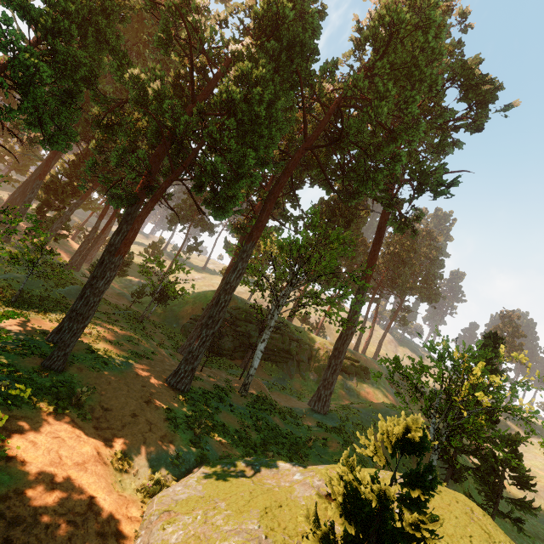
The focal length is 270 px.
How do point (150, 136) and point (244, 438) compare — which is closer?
point (244, 438)

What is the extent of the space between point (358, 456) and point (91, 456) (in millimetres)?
17999

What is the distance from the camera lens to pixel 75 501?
7.43m

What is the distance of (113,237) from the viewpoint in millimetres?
16297

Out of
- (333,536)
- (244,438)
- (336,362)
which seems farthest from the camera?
(336,362)

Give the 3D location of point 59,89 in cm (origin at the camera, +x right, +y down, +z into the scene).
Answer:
(-1291, -1110, 1656)

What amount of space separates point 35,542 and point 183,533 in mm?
3274

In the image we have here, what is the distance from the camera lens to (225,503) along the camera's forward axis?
7953 mm

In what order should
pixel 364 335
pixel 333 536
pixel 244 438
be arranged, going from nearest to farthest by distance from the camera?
pixel 333 536, pixel 244 438, pixel 364 335

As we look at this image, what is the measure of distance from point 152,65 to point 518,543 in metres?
48.9

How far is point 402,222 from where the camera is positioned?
26203mm

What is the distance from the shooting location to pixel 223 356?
35406mm

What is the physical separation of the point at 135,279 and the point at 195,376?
36076 millimetres

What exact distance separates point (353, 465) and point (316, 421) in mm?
20725

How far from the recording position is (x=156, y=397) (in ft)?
48.3

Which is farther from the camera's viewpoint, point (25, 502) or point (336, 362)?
point (336, 362)

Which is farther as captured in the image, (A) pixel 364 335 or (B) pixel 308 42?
(A) pixel 364 335

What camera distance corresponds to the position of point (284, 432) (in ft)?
64.0

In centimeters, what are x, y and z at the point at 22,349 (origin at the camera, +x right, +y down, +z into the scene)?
(-1204, 375, 1312)

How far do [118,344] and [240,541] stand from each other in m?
15.4

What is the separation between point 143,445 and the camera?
1084 centimetres

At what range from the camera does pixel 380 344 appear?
6209 centimetres

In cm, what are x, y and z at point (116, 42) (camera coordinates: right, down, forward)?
(-1011, -1494, 1773)
